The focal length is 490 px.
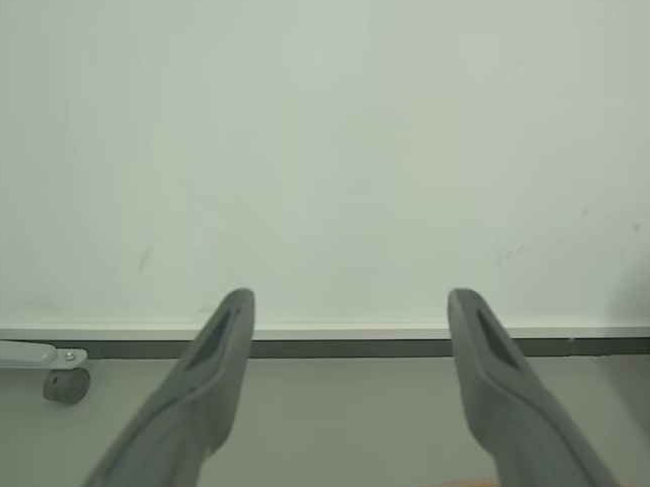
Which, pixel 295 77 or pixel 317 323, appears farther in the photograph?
pixel 317 323

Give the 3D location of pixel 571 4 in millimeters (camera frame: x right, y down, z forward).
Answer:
(308, -299, 609)

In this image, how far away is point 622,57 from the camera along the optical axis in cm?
63.4

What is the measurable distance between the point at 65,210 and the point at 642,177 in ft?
2.805

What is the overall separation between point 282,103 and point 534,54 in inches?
13.15

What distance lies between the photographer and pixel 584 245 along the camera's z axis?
0.755 metres

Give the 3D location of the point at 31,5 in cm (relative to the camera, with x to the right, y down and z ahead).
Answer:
(-35.1, -28.6, 61.5)

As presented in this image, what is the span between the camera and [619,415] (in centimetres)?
71.7

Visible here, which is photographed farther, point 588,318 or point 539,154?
point 588,318

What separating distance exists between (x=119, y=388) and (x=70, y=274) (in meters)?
0.197

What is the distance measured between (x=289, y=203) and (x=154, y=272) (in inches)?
9.70

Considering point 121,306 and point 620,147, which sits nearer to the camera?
point 620,147

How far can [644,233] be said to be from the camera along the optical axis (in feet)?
2.444

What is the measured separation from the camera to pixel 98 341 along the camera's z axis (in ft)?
2.705

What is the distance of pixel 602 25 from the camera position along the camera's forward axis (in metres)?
0.618

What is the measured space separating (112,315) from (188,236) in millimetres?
205

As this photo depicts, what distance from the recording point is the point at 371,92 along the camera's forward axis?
0.659 metres

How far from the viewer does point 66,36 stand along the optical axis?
63.0 centimetres

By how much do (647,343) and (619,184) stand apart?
32.9cm

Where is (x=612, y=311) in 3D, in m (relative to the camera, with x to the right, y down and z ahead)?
(0.504, 0.118, 0.811)

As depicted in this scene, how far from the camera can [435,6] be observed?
2.013 ft
